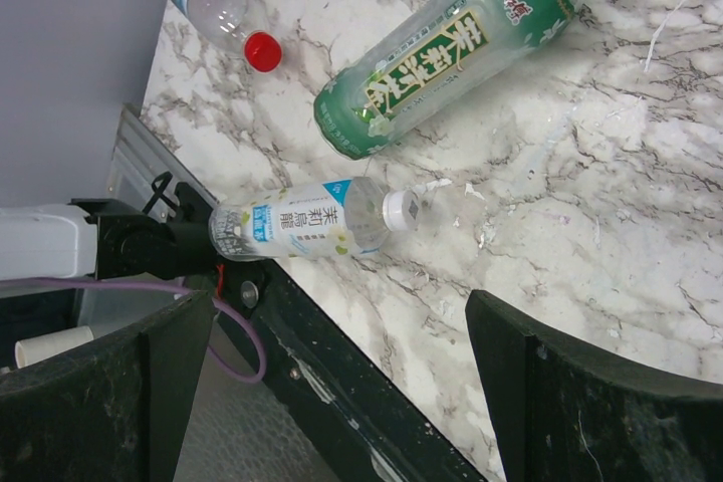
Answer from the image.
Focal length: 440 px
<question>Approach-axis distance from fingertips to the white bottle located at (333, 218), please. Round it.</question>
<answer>14 cm</answer>
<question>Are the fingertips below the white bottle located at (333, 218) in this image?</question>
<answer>yes</answer>
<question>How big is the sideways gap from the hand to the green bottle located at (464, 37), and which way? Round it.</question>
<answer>right 7 cm</answer>
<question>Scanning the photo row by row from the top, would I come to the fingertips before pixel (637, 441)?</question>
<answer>yes</answer>
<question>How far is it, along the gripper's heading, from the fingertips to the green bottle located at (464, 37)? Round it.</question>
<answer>17 cm</answer>
